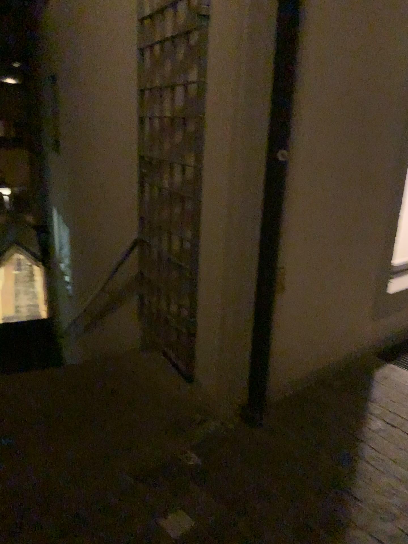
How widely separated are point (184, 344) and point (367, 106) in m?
1.57

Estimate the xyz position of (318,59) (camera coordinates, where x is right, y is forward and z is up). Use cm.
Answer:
(47, 186, 85)

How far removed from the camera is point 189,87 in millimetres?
2289

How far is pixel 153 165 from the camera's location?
9.67 ft

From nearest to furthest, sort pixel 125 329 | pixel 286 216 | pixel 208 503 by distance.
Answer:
pixel 208 503 < pixel 286 216 < pixel 125 329

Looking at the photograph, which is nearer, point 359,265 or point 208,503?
point 208,503

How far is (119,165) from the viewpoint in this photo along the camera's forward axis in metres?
3.95

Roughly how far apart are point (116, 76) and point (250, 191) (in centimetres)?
259

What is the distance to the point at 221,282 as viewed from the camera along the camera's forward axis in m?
2.11

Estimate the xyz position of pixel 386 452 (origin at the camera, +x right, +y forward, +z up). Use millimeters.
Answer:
(817, 2010, -830)

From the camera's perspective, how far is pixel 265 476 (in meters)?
1.84

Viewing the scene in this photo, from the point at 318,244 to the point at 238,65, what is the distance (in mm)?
909

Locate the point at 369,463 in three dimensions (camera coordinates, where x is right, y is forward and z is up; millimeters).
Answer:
(713, 1935, -845)

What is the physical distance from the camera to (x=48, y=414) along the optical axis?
215cm

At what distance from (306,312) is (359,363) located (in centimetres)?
71

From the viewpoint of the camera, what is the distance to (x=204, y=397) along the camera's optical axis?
2.28 m

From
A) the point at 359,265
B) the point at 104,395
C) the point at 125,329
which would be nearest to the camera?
the point at 104,395

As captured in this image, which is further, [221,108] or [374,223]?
[374,223]

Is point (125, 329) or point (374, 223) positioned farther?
point (125, 329)

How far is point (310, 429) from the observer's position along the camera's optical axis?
7.04ft

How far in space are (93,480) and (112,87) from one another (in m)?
3.22

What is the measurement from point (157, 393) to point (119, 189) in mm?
2174

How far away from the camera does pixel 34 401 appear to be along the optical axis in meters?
2.23
